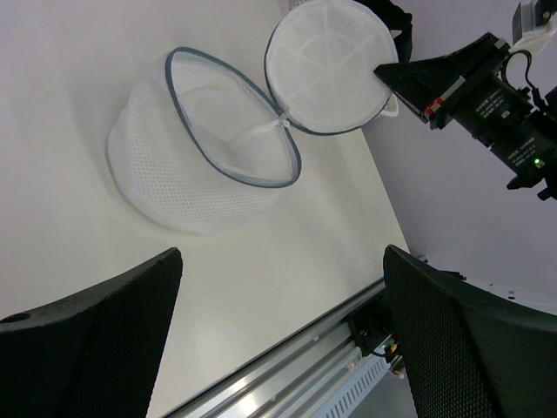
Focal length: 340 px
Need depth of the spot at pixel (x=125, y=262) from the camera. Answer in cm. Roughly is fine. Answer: 34 centimetres.
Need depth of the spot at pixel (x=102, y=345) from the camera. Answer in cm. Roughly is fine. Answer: 8 centimetres.
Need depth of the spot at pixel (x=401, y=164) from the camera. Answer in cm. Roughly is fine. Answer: 87 centimetres.
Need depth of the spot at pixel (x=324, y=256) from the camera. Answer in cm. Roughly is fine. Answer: 57 centimetres.
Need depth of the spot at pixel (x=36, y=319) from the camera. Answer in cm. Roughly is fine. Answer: 7 centimetres.
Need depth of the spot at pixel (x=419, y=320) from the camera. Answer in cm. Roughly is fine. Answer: 11 centimetres.
